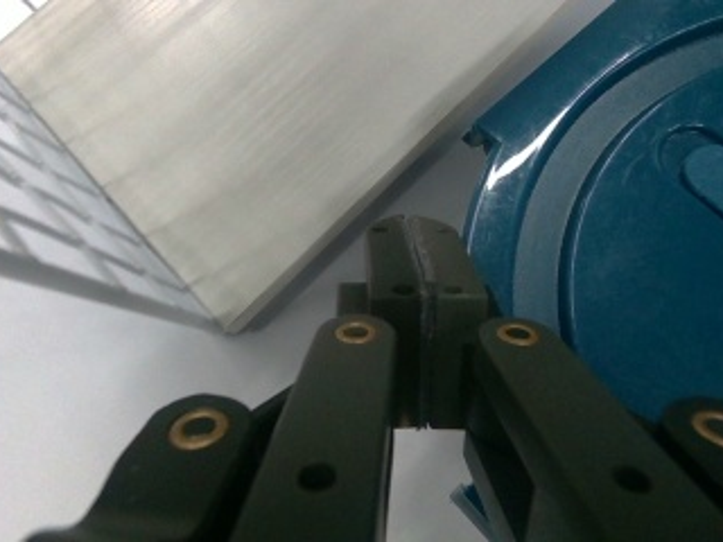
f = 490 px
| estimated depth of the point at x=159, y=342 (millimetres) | 169 |
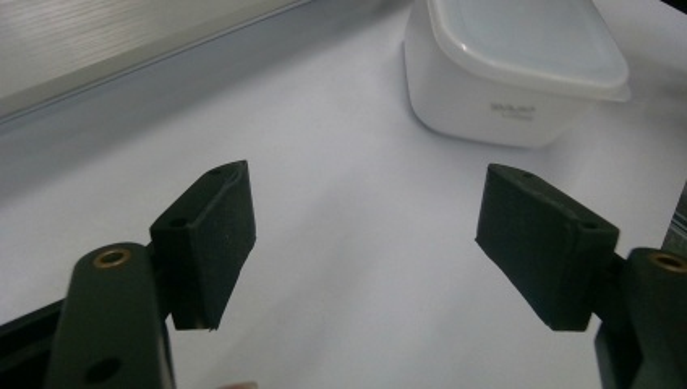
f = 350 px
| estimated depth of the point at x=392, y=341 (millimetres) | 158 |
